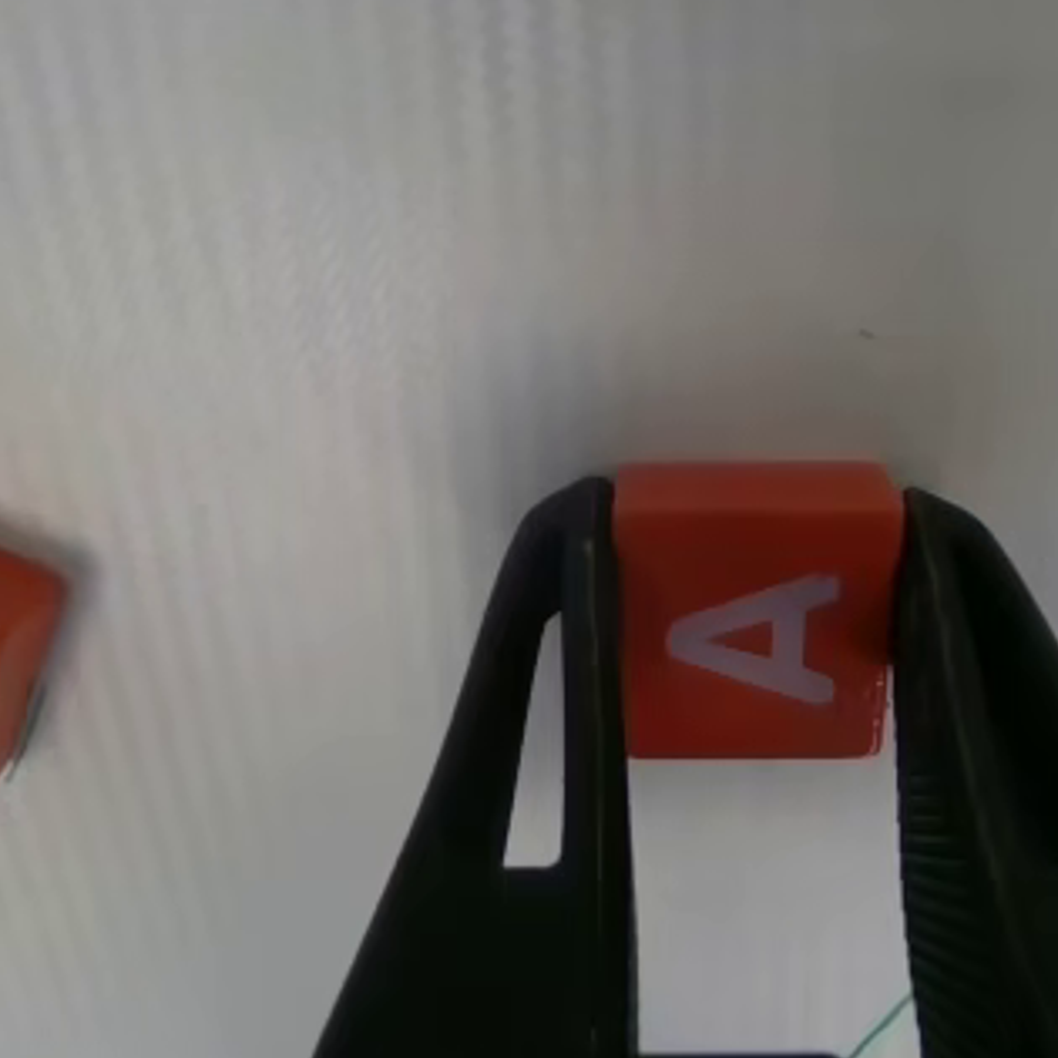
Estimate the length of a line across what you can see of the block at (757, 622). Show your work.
Actual span ≈ 3.2 cm
Edges: (757, 465), (757, 757)
Span in pixels = 757 − 465 = 292 px
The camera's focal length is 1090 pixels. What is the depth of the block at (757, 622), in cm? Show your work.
Distance from the camera = focal length × actual span ÷ span in pixels = 1090 × 3.2 ÷ 292 = 11.9 cm
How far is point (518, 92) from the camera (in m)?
0.11
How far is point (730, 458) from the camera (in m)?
0.12
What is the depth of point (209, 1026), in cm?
15.7
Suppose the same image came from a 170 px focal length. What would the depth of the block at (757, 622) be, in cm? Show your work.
Distance from the camera = focal length × actual span ÷ span in pixels = 170 × 3.2 ÷ 292 = 1.9 cm
